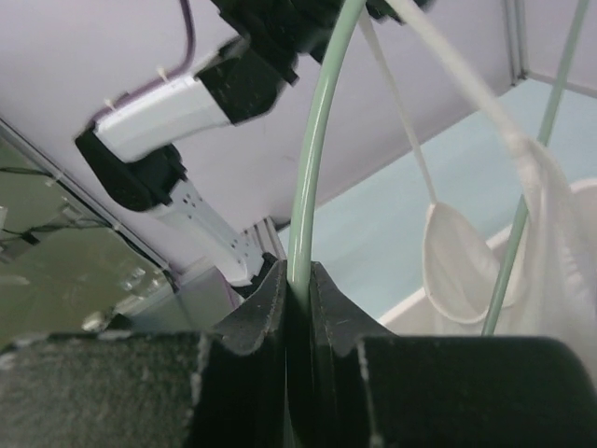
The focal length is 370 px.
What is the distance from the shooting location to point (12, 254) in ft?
2.645

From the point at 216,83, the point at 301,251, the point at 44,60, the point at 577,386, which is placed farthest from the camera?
the point at 44,60

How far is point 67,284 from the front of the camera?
92.6cm

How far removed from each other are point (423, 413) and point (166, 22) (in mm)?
789

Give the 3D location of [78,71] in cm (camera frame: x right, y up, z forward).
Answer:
(-41.3, 28.6, 66.5)

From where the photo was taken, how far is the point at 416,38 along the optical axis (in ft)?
2.687

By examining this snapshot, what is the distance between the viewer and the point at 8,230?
77.4 cm

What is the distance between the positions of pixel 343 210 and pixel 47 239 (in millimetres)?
679

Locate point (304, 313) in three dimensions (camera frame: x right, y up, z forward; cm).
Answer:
(0.1, -2.7, 11.6)

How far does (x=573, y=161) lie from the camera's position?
2.132ft

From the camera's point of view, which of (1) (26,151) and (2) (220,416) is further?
(1) (26,151)

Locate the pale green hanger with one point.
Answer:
(315, 159)

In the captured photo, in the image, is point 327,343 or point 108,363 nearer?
point 108,363

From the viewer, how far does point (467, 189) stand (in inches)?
28.50

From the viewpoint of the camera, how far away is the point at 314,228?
86.5 centimetres

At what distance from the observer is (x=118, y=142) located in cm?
42.3

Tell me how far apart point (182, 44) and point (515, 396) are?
79.3cm

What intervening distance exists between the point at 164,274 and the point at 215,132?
408 millimetres
